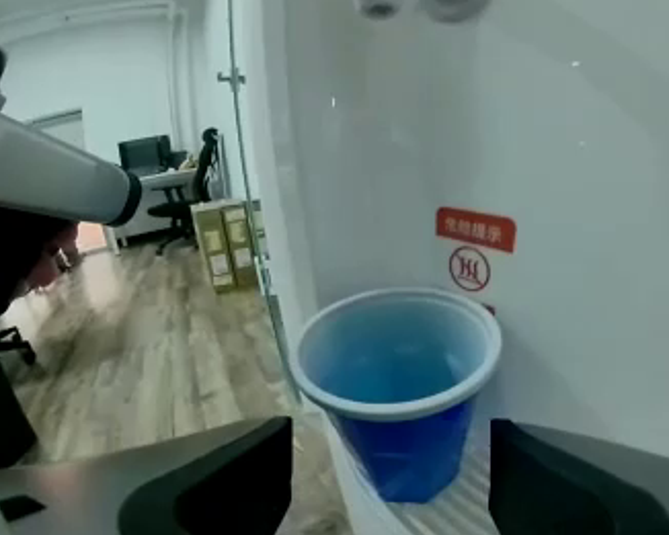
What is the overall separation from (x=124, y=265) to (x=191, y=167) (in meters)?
1.367

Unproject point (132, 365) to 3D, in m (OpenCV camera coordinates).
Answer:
(-0.829, 0.389, 1.151)

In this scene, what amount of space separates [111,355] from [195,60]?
148.62 inches

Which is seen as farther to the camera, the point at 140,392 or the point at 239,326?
the point at 239,326

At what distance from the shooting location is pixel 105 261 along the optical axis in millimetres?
2953

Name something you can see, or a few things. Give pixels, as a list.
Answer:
- blue cup [397,390]
- water dispenser [653,160]

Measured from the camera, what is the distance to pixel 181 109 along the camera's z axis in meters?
3.570

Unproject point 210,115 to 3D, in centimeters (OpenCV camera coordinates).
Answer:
(-146.1, -172.7, 333.7)

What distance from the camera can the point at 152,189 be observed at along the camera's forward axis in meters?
3.276

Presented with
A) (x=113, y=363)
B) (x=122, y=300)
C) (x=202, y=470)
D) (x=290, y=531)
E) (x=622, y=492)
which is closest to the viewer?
(x=622, y=492)

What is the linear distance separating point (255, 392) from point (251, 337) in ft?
1.142

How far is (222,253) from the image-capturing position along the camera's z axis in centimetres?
169.1

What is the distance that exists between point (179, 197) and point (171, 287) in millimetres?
1745

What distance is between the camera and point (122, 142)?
326.7 cm

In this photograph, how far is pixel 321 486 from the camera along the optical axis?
0.564 meters

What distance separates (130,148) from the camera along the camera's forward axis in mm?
3270

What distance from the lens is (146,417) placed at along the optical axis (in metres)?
0.881

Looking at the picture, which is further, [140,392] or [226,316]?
[226,316]
